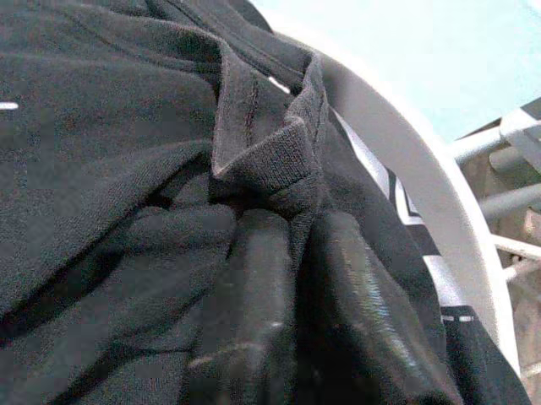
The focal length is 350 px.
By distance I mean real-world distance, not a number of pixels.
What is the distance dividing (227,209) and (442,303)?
0.092 m

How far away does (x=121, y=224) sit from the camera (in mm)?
88

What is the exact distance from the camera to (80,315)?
3.16 inches

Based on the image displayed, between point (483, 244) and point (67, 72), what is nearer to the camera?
point (67, 72)

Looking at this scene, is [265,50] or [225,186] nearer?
[225,186]

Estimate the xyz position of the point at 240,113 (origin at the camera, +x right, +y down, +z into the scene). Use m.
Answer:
(-0.011, -0.030, 0.115)

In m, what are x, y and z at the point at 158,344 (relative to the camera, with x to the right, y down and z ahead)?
(-0.027, 0.034, 0.081)

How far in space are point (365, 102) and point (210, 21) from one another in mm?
102

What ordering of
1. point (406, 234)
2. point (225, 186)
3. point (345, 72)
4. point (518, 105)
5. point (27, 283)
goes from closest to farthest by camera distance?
point (27, 283), point (225, 186), point (406, 234), point (345, 72), point (518, 105)

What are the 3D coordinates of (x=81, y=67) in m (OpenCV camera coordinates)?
(-0.063, -0.044, 0.112)

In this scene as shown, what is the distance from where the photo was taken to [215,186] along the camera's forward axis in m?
0.101

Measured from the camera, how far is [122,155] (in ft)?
0.336

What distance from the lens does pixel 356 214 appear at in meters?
0.124

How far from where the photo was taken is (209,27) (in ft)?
0.462

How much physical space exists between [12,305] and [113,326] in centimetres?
2.1

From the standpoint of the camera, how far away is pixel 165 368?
3.10 inches

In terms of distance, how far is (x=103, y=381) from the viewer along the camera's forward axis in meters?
0.076

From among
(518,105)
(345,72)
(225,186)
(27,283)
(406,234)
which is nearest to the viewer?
(27,283)

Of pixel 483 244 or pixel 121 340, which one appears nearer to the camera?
pixel 121 340

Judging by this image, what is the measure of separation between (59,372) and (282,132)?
0.238ft

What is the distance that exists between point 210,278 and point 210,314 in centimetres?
2.4

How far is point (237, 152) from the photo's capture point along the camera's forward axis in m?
0.106
